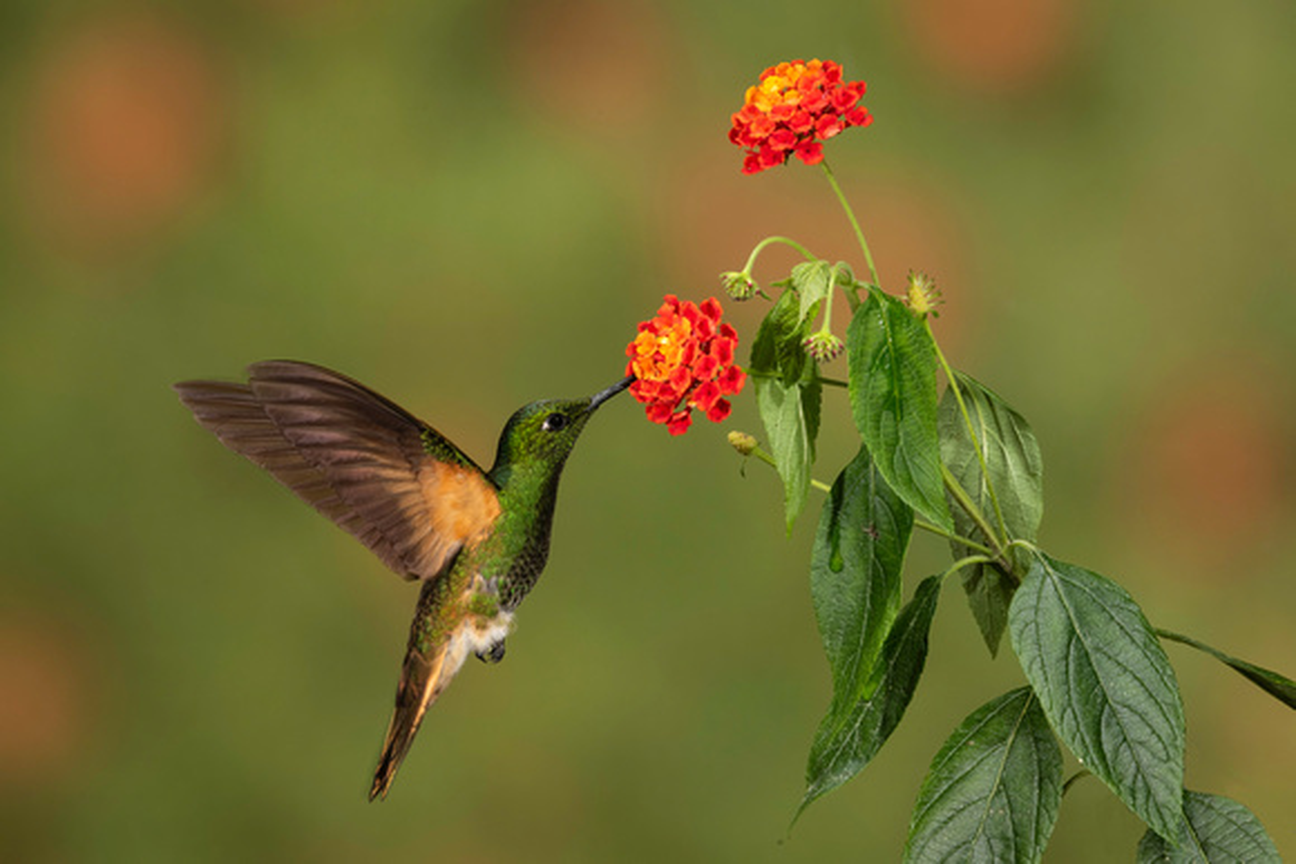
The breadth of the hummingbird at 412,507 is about 8.3 centimetres.
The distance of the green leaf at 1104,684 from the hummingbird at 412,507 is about 16.5 centimetres.
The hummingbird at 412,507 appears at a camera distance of 51.4 centimetres.
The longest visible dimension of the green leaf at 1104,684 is 6.8 centimetres.
